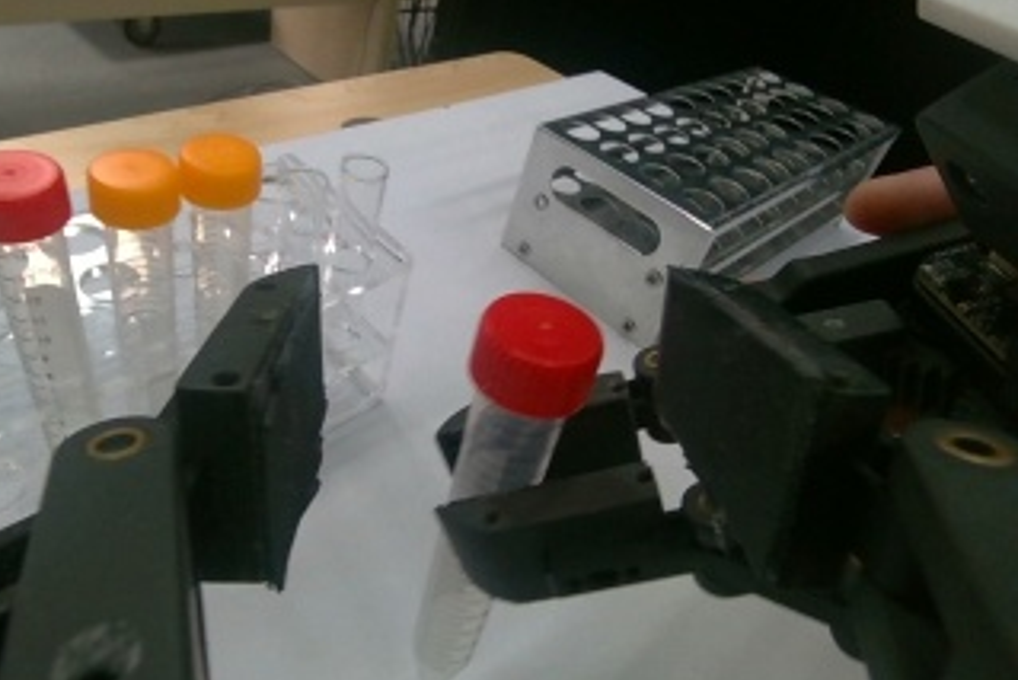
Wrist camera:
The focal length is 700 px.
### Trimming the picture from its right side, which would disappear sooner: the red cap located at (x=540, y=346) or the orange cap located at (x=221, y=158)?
The red cap

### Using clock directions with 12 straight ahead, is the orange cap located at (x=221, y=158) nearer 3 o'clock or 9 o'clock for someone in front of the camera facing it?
3 o'clock

